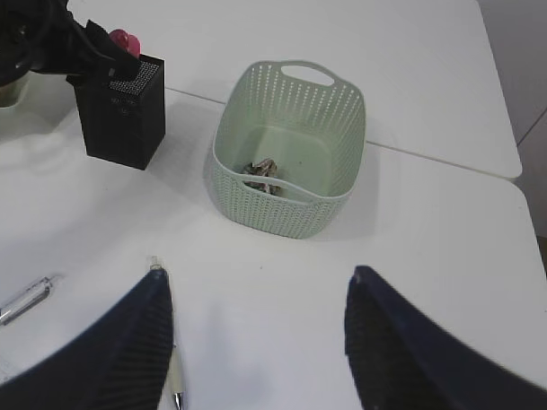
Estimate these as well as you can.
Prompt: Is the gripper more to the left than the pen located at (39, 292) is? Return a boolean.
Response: false

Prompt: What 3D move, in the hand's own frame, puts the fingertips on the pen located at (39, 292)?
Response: left: 19.1 cm, down: 17.7 cm, forward: 22.9 cm

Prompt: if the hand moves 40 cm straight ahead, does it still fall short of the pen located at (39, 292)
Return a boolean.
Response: false

